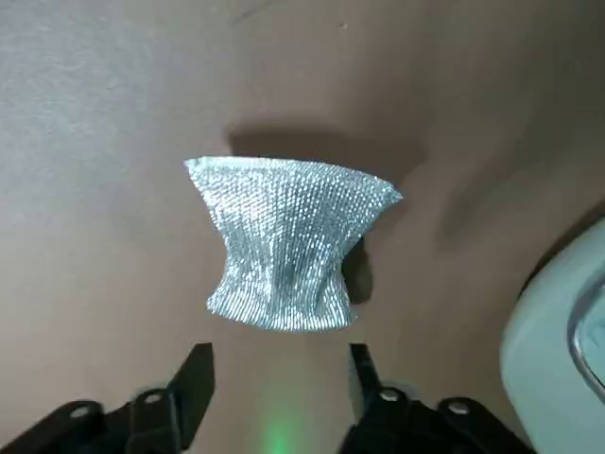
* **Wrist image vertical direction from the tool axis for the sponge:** up
